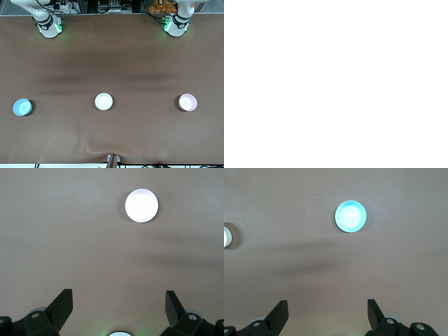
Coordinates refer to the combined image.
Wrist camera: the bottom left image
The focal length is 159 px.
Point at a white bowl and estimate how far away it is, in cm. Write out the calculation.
Pixel: (141, 205)
Opposite edges: (124, 205), (158, 205)
Size in pixels = 158 - 124 = 34 px
Actual size ≈ 12.5 cm
Distance = focal length × actual size / size in pixels = 159 × 12.5 / 34 = 58.5 cm
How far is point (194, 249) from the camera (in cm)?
64.1
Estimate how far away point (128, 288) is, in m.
0.680
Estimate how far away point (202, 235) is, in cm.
63.0
